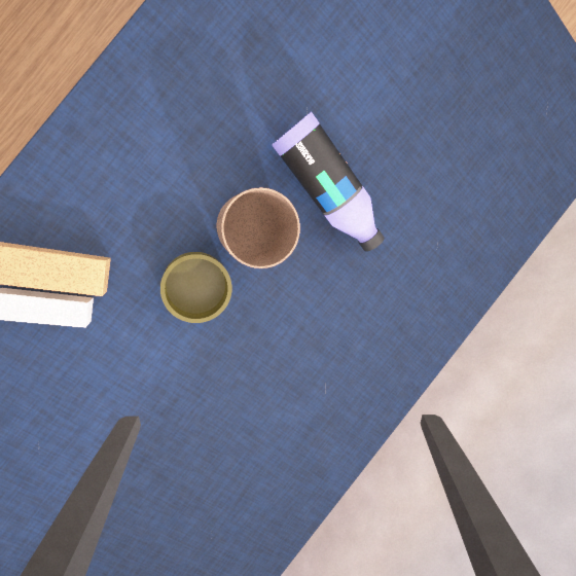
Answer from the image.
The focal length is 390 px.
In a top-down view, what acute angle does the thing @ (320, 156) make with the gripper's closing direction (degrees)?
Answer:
50
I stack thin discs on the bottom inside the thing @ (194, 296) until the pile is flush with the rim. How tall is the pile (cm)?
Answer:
3
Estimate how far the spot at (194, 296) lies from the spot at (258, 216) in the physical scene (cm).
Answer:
12
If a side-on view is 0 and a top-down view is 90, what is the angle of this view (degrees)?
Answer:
72
